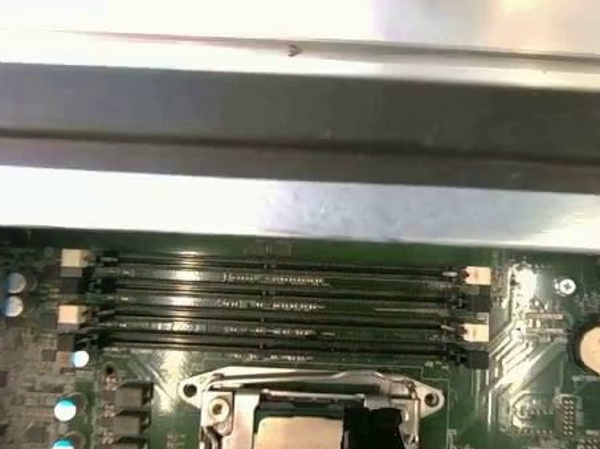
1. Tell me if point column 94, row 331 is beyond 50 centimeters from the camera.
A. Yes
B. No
B
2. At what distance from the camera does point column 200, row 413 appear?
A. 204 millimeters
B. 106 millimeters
A
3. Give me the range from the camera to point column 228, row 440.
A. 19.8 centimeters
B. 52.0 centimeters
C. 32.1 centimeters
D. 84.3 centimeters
A
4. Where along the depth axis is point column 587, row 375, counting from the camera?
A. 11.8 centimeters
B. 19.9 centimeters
B
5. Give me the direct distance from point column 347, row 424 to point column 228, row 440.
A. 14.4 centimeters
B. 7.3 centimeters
B
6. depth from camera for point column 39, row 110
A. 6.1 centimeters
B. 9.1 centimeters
A
